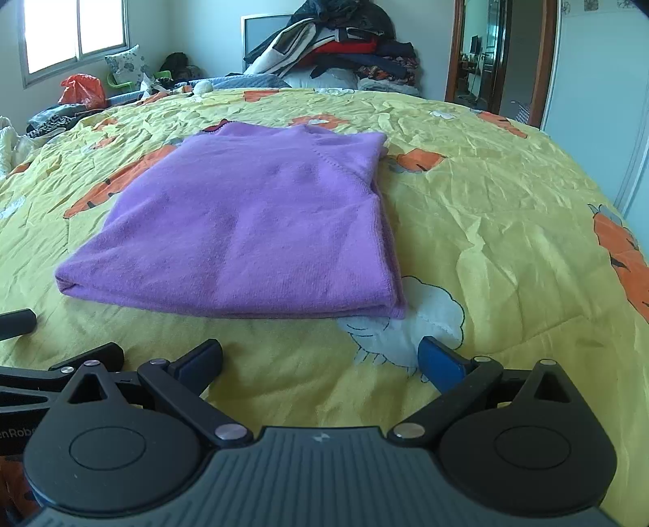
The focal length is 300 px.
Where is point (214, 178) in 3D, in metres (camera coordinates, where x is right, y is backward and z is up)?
(-0.090, -0.232, 0.078)

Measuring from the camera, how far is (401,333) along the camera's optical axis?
0.512 ft

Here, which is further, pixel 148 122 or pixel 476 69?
pixel 476 69

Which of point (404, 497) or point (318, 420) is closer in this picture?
point (404, 497)

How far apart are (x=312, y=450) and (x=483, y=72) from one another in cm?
435.7

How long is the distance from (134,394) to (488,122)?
70.9 centimetres

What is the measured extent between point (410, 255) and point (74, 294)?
0.243 meters

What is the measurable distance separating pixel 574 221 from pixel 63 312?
1.564 ft

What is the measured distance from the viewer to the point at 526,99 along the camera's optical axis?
2615mm

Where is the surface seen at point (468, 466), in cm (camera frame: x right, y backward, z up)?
(2.7, -4.3, -3.6)

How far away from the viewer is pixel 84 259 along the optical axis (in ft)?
0.546

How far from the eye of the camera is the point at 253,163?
0.829 feet

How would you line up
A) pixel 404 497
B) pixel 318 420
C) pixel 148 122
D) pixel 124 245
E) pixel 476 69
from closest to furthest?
pixel 404 497 < pixel 318 420 < pixel 124 245 < pixel 148 122 < pixel 476 69

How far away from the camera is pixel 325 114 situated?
1.595ft

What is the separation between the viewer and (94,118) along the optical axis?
23.74 inches

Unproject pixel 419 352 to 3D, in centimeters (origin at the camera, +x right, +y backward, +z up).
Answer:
(4.7, -13.8, -3.8)

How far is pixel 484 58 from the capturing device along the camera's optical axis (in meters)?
2.726

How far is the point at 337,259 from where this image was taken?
0.555 ft

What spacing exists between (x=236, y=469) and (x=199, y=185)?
22.6cm

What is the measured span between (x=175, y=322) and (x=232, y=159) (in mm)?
163

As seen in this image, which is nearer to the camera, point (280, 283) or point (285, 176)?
point (280, 283)

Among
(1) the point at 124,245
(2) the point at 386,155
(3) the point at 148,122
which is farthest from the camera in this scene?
(3) the point at 148,122

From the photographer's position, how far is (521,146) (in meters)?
0.417
